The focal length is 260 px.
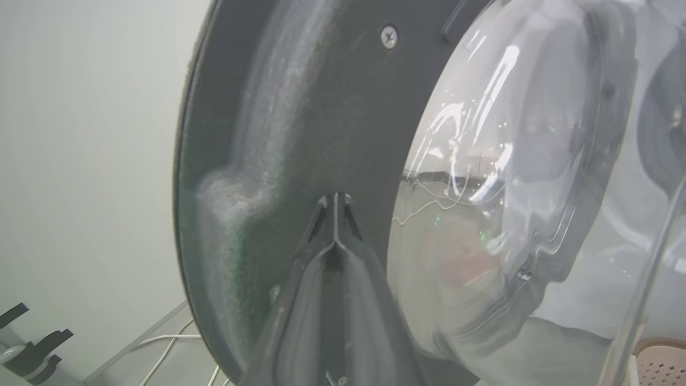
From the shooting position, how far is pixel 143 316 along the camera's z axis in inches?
27.30

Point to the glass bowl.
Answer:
(509,161)

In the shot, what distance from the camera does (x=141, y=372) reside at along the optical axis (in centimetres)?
67.4
